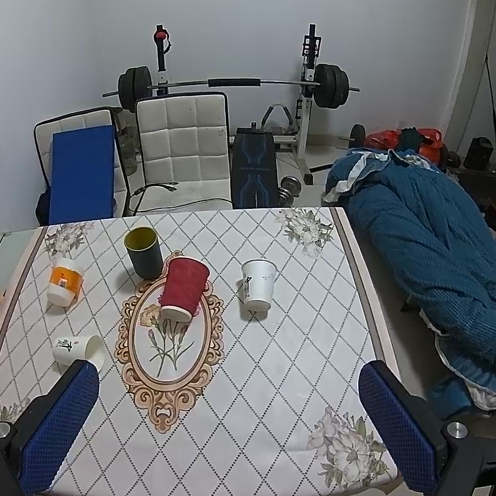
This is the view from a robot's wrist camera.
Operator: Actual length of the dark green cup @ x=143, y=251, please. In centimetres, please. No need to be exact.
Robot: Approximately 12 centimetres.
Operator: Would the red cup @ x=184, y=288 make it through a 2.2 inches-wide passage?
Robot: no
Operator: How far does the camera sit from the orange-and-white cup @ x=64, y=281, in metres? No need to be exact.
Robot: About 0.60 metres.
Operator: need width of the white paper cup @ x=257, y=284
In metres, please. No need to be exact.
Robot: It measures about 0.06 metres.
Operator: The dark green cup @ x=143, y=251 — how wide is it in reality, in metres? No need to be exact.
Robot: Approximately 0.06 metres.
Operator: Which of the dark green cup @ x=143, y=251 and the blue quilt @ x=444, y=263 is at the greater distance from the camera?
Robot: That would be the blue quilt.
